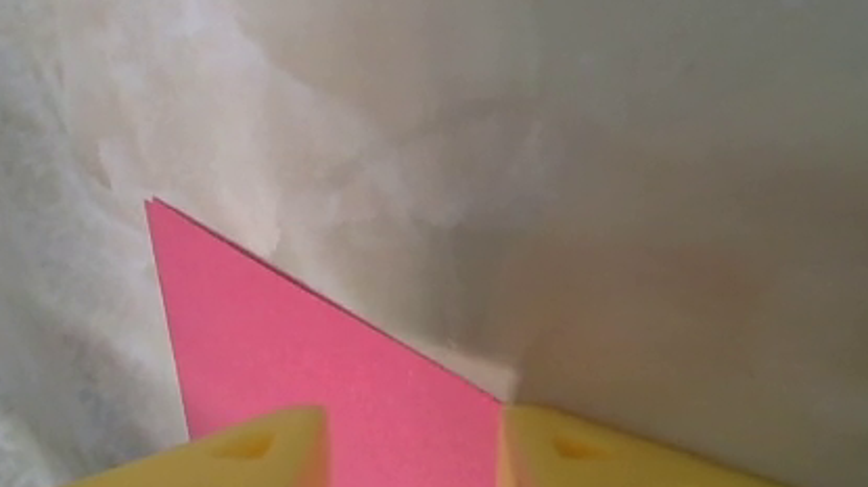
Q: Estimate the camera's range to the pink paper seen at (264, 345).
A: 128 millimeters
Q: Is the pink paper located at the right of the gripper, in this picture?
A: no
